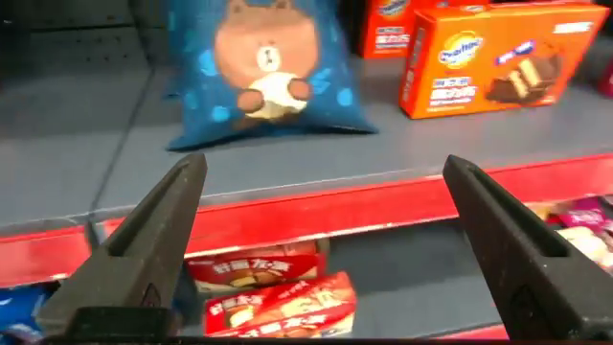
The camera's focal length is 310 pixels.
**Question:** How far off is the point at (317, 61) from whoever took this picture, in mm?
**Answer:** It's 264 mm away.

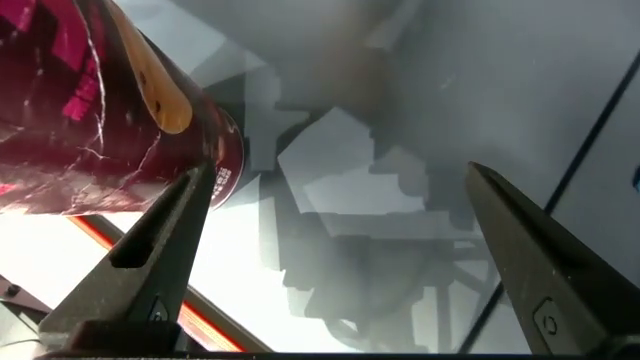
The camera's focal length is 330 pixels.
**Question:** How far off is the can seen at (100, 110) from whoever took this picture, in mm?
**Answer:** It's 80 mm away.

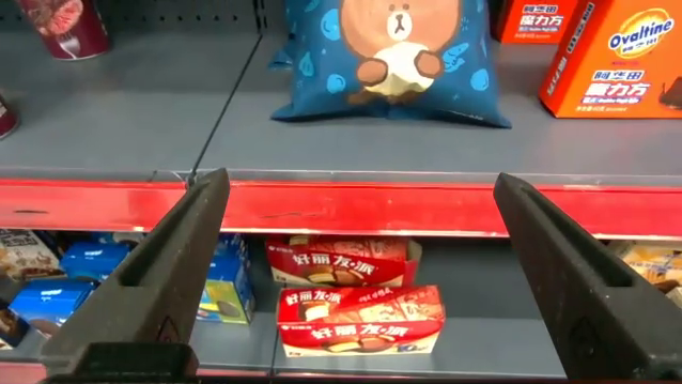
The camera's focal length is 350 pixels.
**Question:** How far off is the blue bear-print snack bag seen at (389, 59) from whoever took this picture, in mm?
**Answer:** It's 253 mm away.

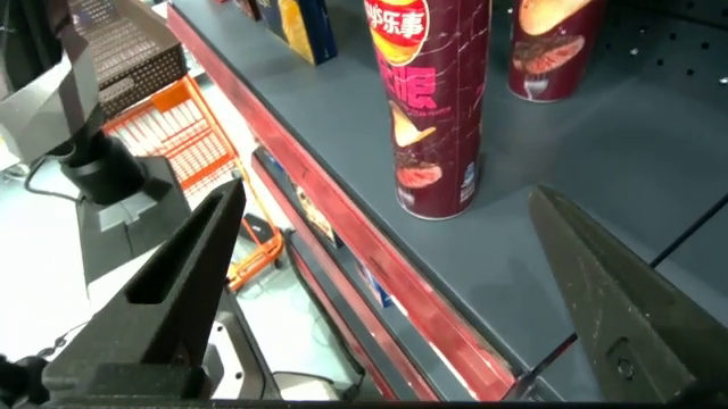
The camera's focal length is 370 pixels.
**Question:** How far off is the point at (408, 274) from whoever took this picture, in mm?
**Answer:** It's 284 mm away.

